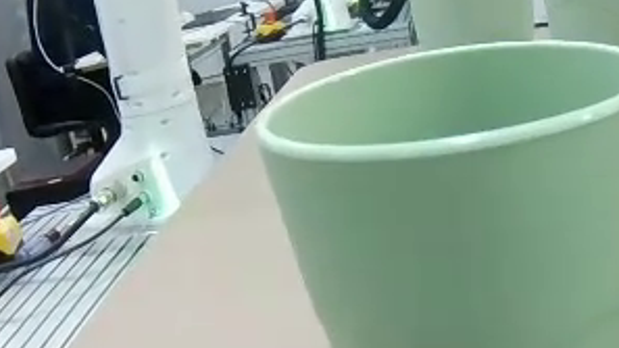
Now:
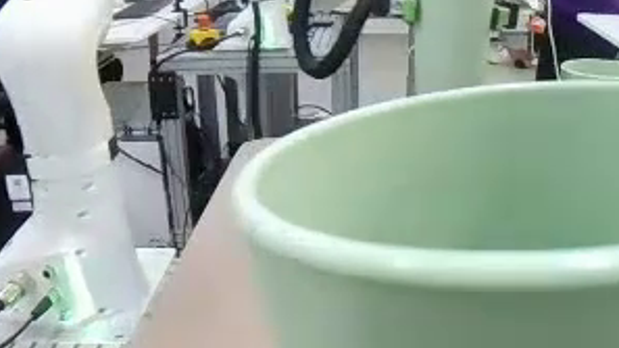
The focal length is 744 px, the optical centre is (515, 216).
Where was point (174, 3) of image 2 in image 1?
[240, 9]
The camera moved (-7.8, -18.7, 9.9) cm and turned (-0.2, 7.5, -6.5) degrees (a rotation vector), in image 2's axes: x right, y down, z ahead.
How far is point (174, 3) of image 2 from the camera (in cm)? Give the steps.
In image 1: (240, 9)
Lens distortion: too large to triangulate
Estimated depth ≈ 269.5 cm
